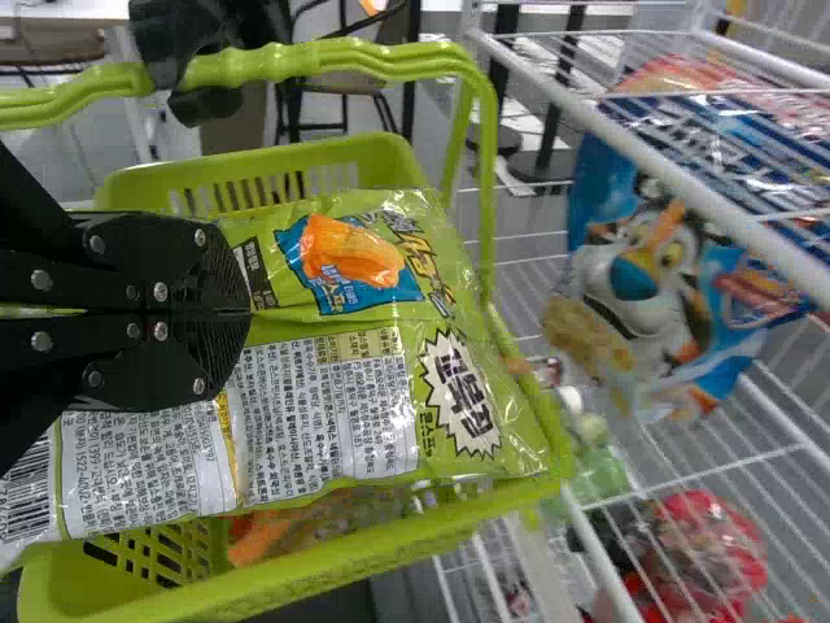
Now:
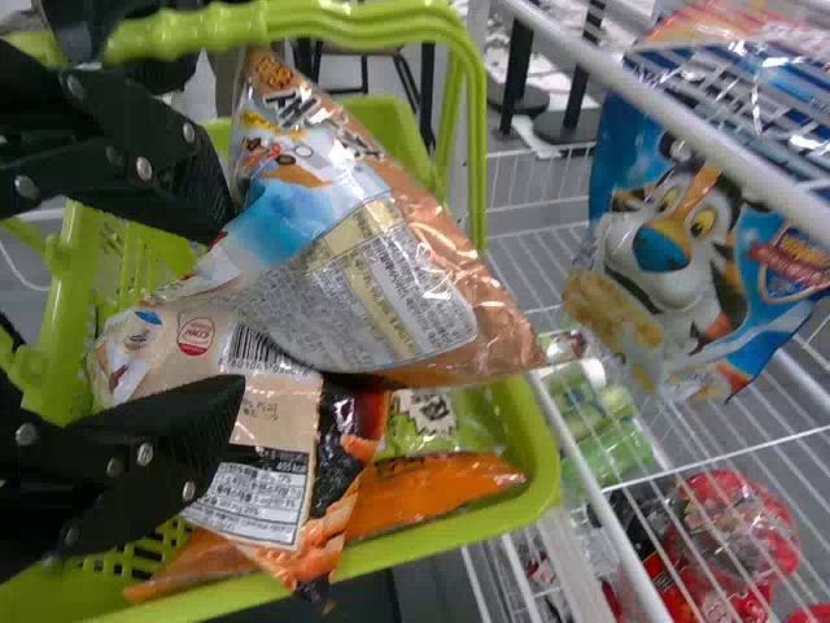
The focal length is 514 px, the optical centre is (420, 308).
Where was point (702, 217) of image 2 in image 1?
[671, 249]
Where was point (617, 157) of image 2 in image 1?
[593, 194]
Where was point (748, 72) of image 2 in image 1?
[709, 120]
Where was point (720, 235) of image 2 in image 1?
[687, 266]
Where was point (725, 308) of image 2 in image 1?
[694, 333]
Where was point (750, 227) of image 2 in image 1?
[714, 259]
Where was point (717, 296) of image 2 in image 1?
[687, 322]
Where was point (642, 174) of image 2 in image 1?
[616, 209]
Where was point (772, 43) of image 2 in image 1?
[729, 97]
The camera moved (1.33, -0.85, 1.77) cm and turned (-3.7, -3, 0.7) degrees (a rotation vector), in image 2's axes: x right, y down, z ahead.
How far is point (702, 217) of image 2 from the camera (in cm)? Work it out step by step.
Match in image 1: (671, 249)
Lens distortion: small
Without the rotation = (671, 249) rotated by (3.7, 3, -0.7) degrees = (707, 210)
Disparity in y = 210 - 217 = -7 px, too small to triangulate
Depth ≈ 39.8 cm
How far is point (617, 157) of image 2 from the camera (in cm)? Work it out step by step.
Match in image 1: (593, 194)
Lens distortion: small
Without the rotation = (593, 194) rotated by (3.7, 3, -0.7) degrees = (625, 154)
Disparity in x = 625 - 617 = 8 px, too small to triangulate
Depth ≈ 46.5 cm
